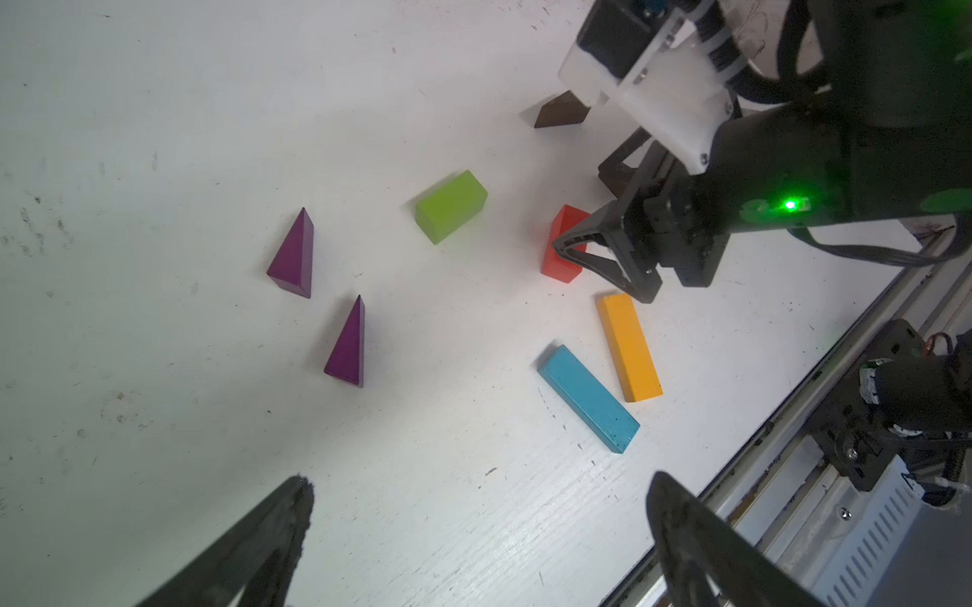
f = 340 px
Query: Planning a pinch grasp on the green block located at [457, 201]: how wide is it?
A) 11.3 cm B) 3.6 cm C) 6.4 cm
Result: B
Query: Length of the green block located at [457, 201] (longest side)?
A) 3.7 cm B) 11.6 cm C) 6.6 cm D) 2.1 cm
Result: C
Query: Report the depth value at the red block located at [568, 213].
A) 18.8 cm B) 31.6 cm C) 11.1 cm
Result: B
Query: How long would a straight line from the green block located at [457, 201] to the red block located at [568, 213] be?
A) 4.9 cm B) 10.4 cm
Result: B
